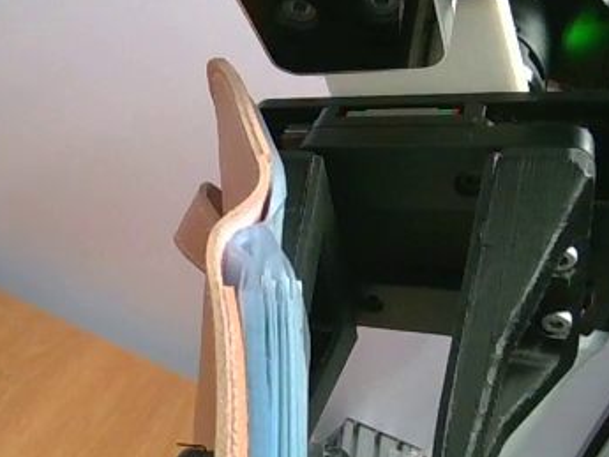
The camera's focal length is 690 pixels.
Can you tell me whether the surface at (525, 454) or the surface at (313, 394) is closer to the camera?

The surface at (313, 394)

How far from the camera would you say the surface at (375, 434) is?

~87.5 cm

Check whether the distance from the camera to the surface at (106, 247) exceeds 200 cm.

No

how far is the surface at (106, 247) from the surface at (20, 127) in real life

~18.0 cm

